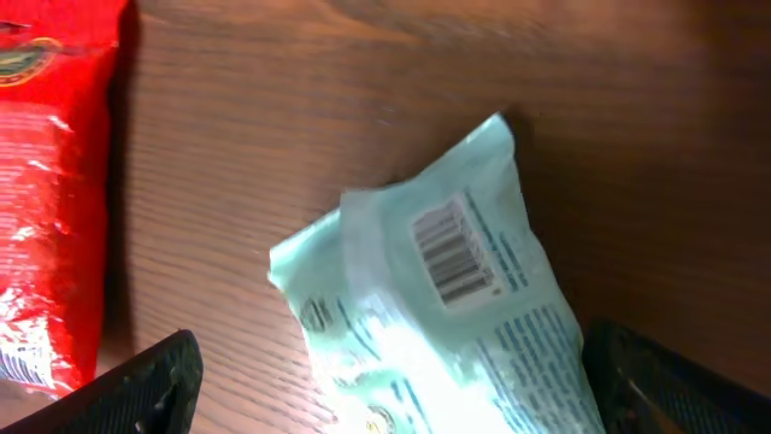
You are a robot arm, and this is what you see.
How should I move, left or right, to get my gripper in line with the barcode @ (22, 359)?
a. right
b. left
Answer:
b
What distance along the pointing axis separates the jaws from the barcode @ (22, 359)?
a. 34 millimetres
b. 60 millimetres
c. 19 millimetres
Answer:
a
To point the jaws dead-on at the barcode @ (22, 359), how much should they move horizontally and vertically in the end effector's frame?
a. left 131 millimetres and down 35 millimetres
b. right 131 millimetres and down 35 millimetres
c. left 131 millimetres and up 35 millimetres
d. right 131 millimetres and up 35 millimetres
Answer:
a
